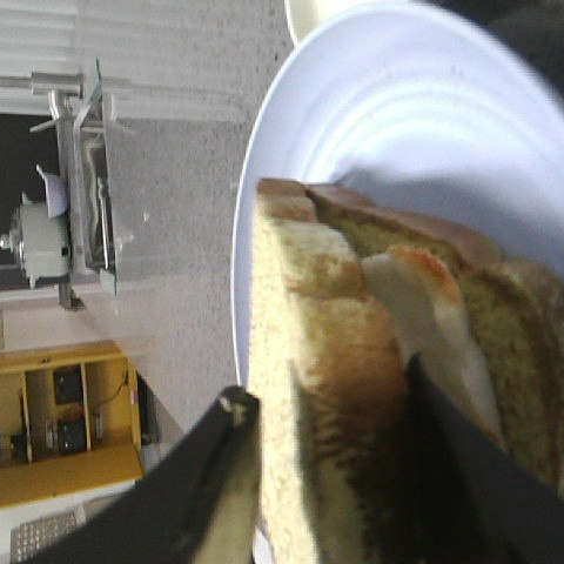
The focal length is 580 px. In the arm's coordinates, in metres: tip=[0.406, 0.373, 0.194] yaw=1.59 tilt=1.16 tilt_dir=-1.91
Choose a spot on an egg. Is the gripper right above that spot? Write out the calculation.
Egg: at (420, 295)
Going straight down, the gripper lands at: (330, 427)
Error right in the picture ≈ -0.008 m (as if seen from straight overhead; perspective puts the point's pixel right of the landing spot)
Error up in the picture ≈ 0.025 m
Picture right, in the arm's axes = (cos(yaw), sin(yaw)) = (cos(1.59), sin(1.59)) = (-0.019, 1.000)
Picture up, in the arm's axes = (-sin(yaw), cos(yaw)) = (-1.000, -0.019)
Move = error right × picture right + error up × picture up = -0.008 × (-0.019, 1.000) + 0.025 × (-1.000, -0.019) = (-0.025, -0.008) m
Target = tip + move = (0.406, 0.373) + (-0.025, -0.008) = (0.381, 0.365) m
Length of the move = √((-0.025)² + (-0.008)²) = 0.026 m
Lined up (within 0.02 m)? 0.026 ≥ 0.02, so no
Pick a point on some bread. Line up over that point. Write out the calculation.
Bread: at (297, 354)
Going straight down, the gripper lands at: (330, 427)
Error right in the picture ≈ 0.007 m (as if seen from straight overhead; perspective puts the point's pixel left of the landing spot)
Error up in the picture ≈ 0.017 m
Picture right, in the arm's axes = (cos(yaw), sin(yaw)) = (cos(1.59), sin(1.59)) = (-0.019, 1.000)
Picture up, in the arm's axes = (-sin(yaw), cos(yaw)) = (-1.000, -0.019)
Move = error right × picture right + error up × picture up = 0.007 × (-0.019, 1.000) + 0.017 × (-1.000, -0.019) = (-0.017, 0.007) m
Target = tip + move = (0.406, 0.373) + (-0.017, 0.007) = (0.389, 0.380) m
Length of the move = √((-0.017)² + 0.007²) = 0.018 m
Already lined up (within 0.02 m)? 0.018 < 0.02, so yes
